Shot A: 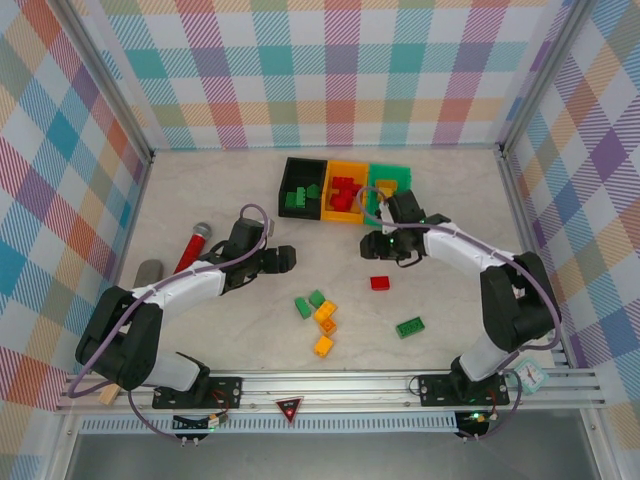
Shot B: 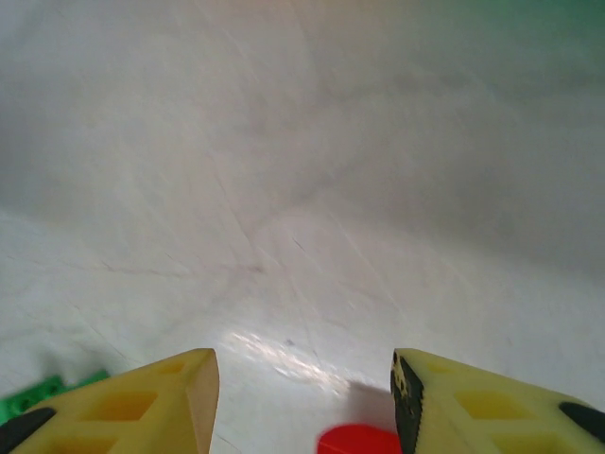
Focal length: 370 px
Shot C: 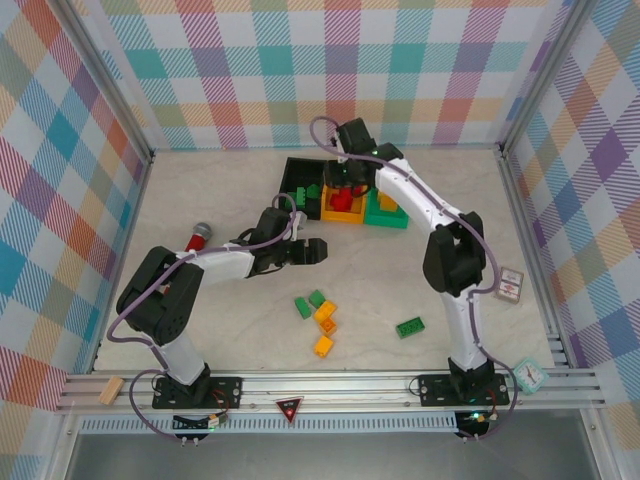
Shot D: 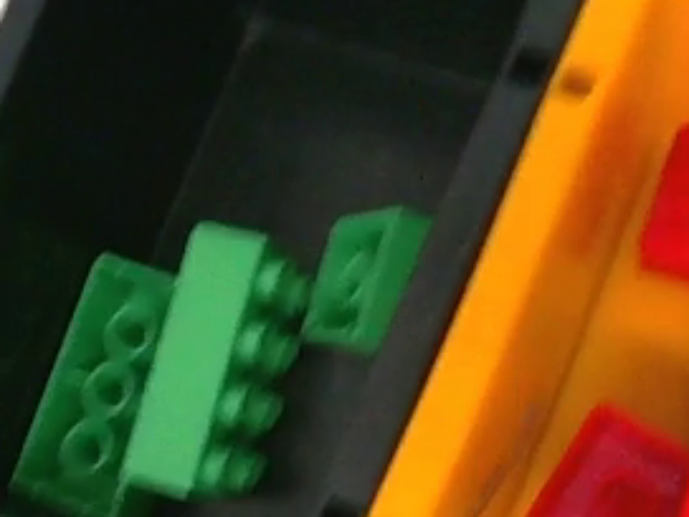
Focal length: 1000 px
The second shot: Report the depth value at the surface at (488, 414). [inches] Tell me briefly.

Estimated at 2.8 inches.

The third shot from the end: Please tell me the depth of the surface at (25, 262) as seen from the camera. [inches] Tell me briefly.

The surface at (25, 262) sits about 9.4 inches away.

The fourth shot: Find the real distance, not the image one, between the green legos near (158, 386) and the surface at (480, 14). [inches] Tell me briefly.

Roughly 4.5 inches.

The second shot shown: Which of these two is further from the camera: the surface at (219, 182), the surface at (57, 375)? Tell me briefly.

The farther one is the surface at (57, 375).

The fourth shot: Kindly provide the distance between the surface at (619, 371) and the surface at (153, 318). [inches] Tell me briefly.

Just about 4.6 inches.

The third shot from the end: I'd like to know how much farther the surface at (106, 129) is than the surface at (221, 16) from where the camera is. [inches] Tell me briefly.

My estimate is 1.3 inches.

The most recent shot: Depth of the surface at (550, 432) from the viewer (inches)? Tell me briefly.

Roughly 9.4 inches from the viewpoint.

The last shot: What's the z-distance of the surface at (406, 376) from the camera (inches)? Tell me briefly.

Close to 6.9 inches.

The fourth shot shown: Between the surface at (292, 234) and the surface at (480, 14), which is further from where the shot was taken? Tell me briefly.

I'd go with the surface at (292, 234).

